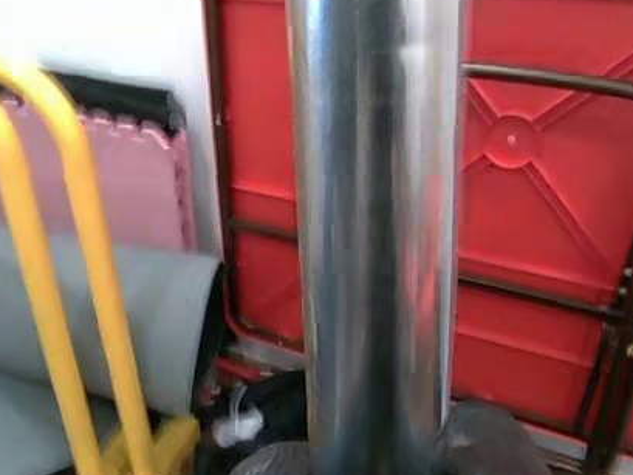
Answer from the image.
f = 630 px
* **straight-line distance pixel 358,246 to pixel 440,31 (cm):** 2.3
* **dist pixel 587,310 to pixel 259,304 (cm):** 52.1
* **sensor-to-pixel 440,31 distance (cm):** 6.1
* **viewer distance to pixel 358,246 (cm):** 6.7
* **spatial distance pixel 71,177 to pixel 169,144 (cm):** 26.7
